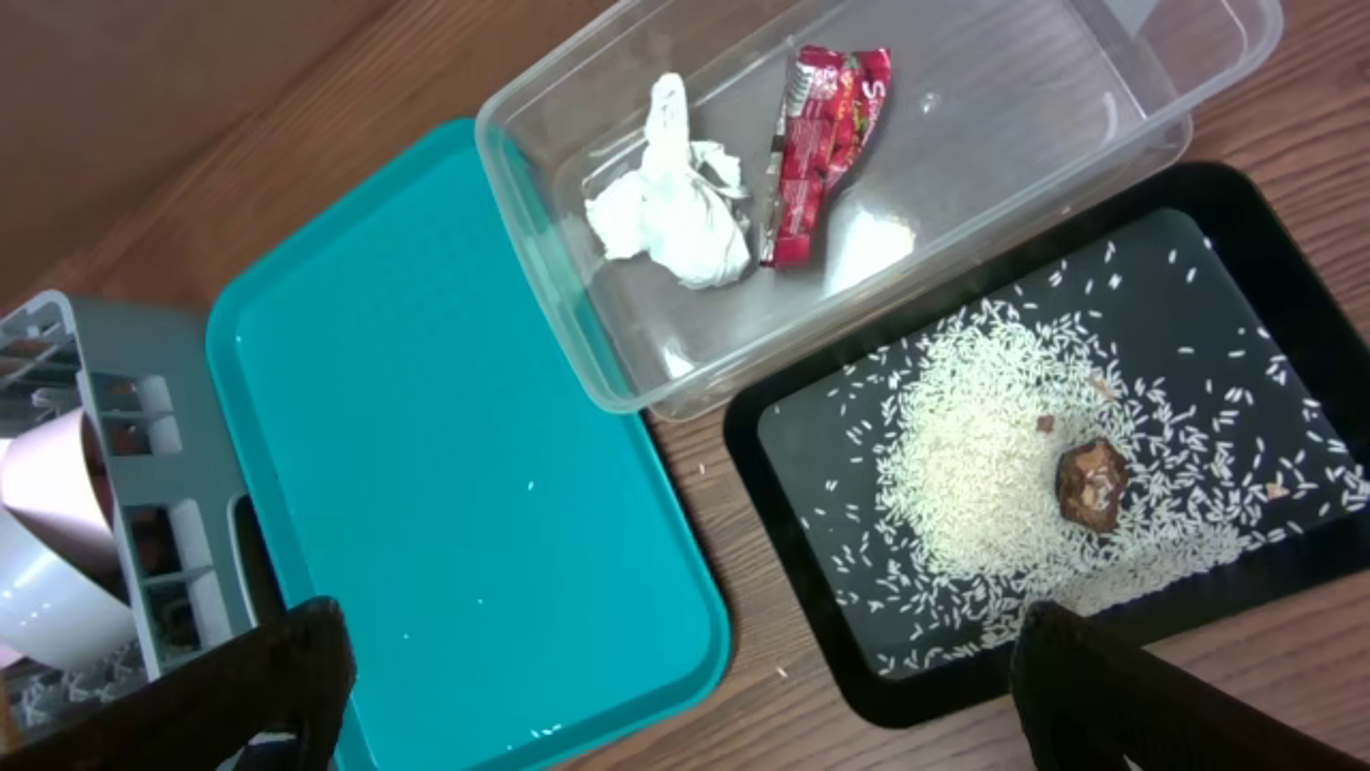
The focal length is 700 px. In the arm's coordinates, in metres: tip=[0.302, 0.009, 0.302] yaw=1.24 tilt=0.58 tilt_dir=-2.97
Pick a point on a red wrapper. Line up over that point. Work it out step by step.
Red wrapper: at (840, 82)
Spot straight below the gripper: (848, 481)
Gap right in the picture ≈ 0.001 m
Gap up in the picture ≈ 0.220 m
Picture right, in the arm's axes = (cos(yaw), sin(yaw)) = (cos(1.24), sin(1.24)) = (0.325, 0.946)
Picture up, in the arm's axes = (-sin(yaw), cos(yaw)) = (-0.946, 0.325)
Move = gap right × picture right + gap up × picture up = 0.001 × (0.325, 0.946) + 0.220 × (-0.946, 0.325) = (-0.208, 0.072) m
Goal = tip + move = (0.302, 0.009) + (-0.208, 0.072) = (0.094, 0.081) m
Distance to move = √((-0.208)² + 0.072²) = 0.220 m
Lined up to begin with (within 0.02 m)? 0.220 ≥ 0.02, so no
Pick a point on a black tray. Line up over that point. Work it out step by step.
Black tray: at (1206, 193)
Spot straight below the gripper: (848, 481)
Gap right in the picture ≈ 0.172 m
Gap up in the picture ≈ 0.144 m
Picture right, in the arm's axes = (cos(yaw), sin(yaw)) = (cos(1.24), sin(1.24)) = (0.325, 0.946)
Picture up, in the arm's axes = (-sin(yaw), cos(yaw)) = (-0.946, 0.325)
Move = gap right × picture right + gap up × picture up = 0.172 × (0.325, 0.946) + 0.144 × (-0.946, 0.325) = (-0.080, 0.210) m
Goal = tip + move = (0.302, 0.009) + (-0.080, 0.210) = (0.222, 0.219) m
Distance to move = √((-0.080)² + 0.210²) = 0.225 m
Lined up to begin with (within 0.02 m)? 0.225 ≥ 0.02, so no
